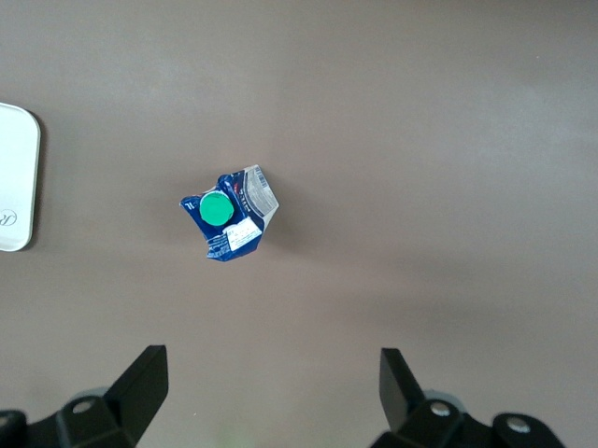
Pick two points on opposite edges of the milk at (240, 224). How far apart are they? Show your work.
True size: about 7.7 cm
Opposite edges: (218, 181), (253, 250)
Apparent size = sqrt((253 - 218)^2 + (250 - 181)^2) = 77 px
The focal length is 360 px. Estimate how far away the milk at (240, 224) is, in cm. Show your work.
Depth = focal length * true size / apparent size = 360 * 7.7 / 77 = 36.0 cm
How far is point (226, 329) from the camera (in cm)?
59.1
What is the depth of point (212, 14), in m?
0.50
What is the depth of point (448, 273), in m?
0.57
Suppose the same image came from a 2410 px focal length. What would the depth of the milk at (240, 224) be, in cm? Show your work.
Depth = focal length * true size / apparent size = 2410 * 7.7 / 77 = 241.0 cm
